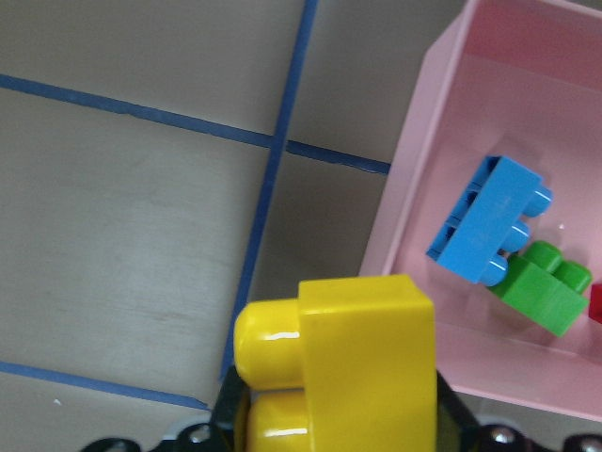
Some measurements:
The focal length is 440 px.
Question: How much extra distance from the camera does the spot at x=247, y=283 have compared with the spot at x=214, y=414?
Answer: 255 mm

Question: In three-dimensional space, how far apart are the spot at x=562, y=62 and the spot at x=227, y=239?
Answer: 289 mm

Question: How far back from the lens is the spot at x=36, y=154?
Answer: 350 mm

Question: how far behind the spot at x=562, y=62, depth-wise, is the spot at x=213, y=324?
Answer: 62 mm

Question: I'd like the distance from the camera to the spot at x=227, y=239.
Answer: 367 mm

